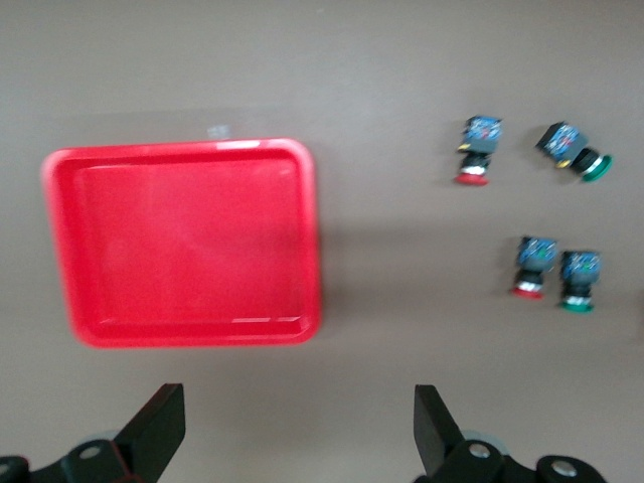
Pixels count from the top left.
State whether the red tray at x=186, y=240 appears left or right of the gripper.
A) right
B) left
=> B
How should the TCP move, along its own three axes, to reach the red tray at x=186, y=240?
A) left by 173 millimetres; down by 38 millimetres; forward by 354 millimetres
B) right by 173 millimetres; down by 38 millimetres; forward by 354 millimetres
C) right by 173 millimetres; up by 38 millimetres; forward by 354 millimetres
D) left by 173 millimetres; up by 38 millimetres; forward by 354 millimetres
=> D
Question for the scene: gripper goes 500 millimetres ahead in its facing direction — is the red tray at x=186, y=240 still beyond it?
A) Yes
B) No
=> B
